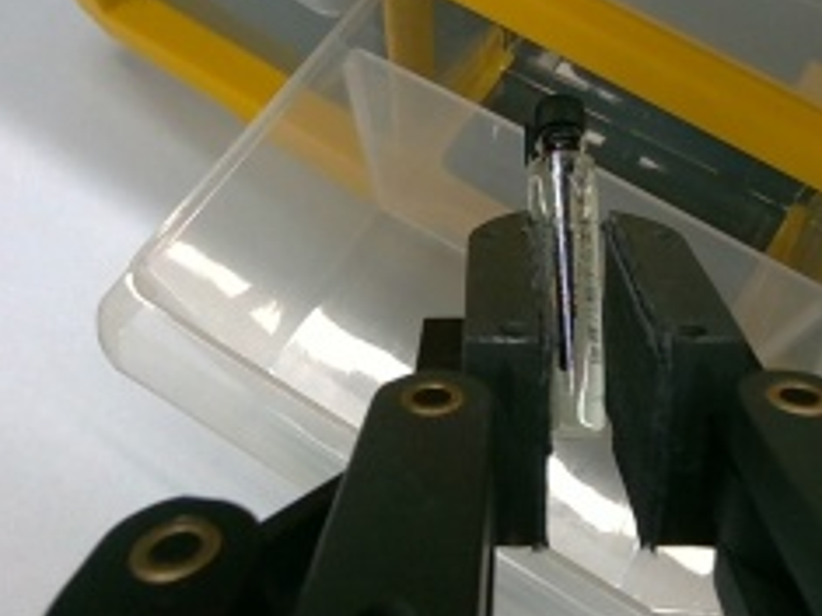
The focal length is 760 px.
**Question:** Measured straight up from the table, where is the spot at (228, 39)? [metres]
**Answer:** 0.026 m

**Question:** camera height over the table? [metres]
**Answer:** 0.229 m

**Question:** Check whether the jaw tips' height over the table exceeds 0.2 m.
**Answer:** no

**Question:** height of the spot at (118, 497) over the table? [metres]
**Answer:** 0.000 m

